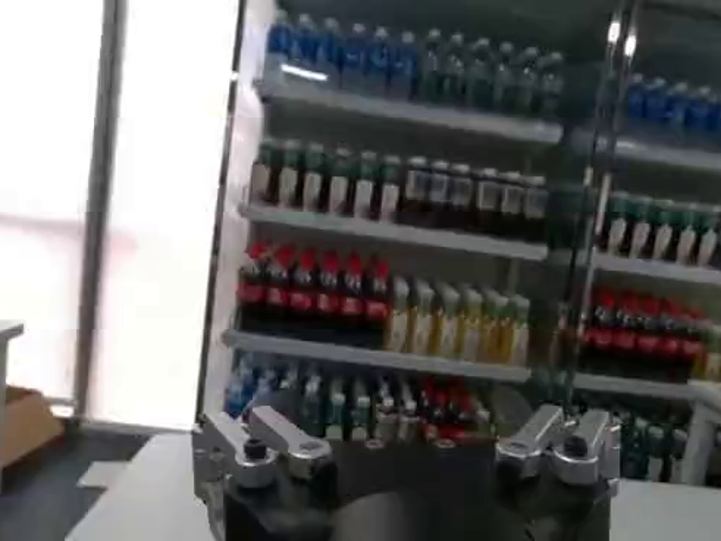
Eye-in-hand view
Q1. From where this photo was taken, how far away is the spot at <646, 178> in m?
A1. 1.66 m.

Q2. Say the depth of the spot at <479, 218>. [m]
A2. 1.41 m.

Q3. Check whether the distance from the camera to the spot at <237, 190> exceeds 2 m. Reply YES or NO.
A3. NO.

